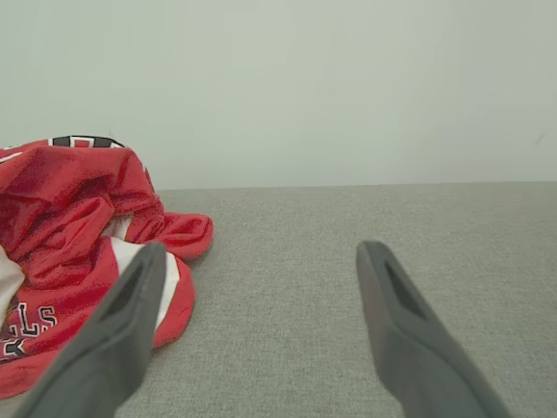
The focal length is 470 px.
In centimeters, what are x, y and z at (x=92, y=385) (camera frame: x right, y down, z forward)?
(-3.0, 2.8, 7.1)

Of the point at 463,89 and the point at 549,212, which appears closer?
the point at 549,212

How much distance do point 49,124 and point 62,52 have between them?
0.106 meters

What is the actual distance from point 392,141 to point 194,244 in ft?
1.266

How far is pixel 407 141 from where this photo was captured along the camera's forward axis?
0.653 m

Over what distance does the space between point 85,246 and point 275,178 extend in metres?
0.415

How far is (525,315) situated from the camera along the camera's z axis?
28.8 cm

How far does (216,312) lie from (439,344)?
0.242m

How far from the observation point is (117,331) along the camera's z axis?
0.260 ft

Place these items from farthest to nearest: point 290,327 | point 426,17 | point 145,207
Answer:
point 426,17, point 145,207, point 290,327

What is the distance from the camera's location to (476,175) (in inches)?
26.13

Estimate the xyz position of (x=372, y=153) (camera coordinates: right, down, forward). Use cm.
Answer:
(13.1, -7.6, 66.2)

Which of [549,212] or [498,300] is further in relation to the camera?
[549,212]

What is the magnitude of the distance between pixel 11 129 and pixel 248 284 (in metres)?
0.541

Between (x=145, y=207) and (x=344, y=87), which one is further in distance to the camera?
(x=344, y=87)

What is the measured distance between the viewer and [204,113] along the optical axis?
25.85 inches

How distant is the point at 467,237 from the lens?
1.235 feet

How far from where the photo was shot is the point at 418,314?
0.295 ft

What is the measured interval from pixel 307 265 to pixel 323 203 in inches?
4.70

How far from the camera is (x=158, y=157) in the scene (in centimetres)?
68.4

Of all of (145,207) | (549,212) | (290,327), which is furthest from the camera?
(549,212)

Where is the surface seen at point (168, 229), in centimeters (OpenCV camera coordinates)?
(-8.6, 1.6, 36.0)

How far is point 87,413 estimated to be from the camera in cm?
6.7
